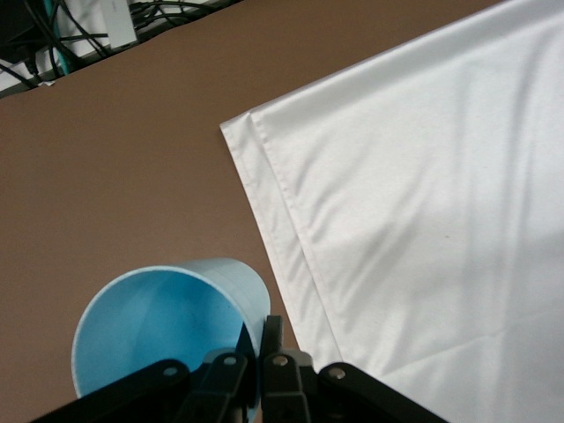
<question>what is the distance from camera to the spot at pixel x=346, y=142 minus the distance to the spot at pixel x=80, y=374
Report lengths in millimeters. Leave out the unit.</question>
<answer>278</answer>
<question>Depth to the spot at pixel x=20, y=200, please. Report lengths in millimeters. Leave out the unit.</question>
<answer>464</answer>
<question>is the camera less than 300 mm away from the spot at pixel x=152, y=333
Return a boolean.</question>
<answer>True</answer>
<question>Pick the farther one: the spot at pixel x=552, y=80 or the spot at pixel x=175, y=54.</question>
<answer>spot at pixel x=175, y=54</answer>
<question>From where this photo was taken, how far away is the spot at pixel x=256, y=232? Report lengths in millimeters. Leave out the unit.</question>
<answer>418</answer>
